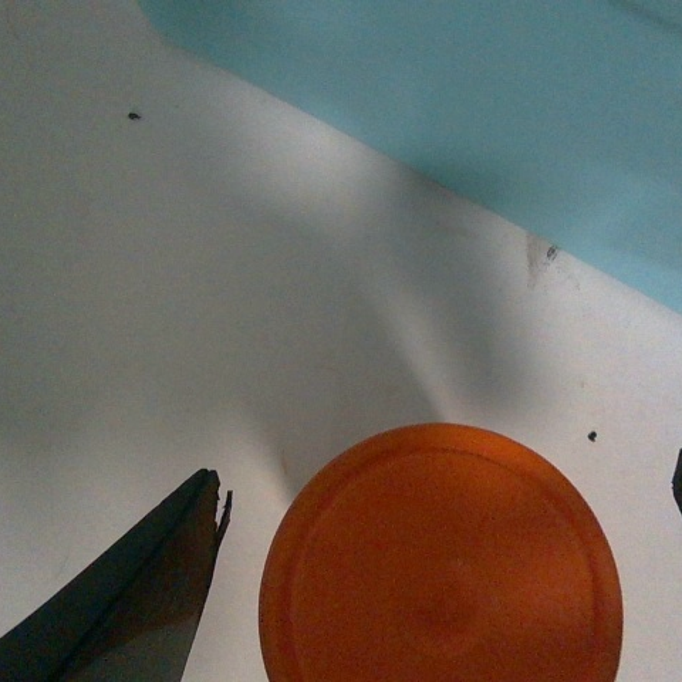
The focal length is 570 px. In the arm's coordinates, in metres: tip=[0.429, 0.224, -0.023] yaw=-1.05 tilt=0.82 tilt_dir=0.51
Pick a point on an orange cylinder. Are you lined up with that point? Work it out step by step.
Orange cylinder: at (442, 563)
Spot straight below the gripper: (423, 474)
Offset right in the picture: about 0.000 m
Offset up in the picture: about -0.014 m
Picture right, in the arm's axes = (cos(yaw), sin(yaw)) = (cos(-1.05), sin(-1.05)) = (0.498, -0.867)
Picture up, in the arm's axes = (-sin(yaw), cos(yaw)) = (0.867, 0.498)
Move = offset right * picture right + offset up * picture up = 0.000 * (0.498, -0.867) + (-0.014) * (0.867, 0.498) = (-0.012, -0.007) m
Goal = tip + move = (0.429, 0.224) + (-0.012, -0.007) = (0.417, 0.217) m
Length of the move = sqrt((-0.012)^2 + (-0.007)^2) = 0.014 m
Lined up (within 0.02 m)? 0.014 < 0.02, so yes
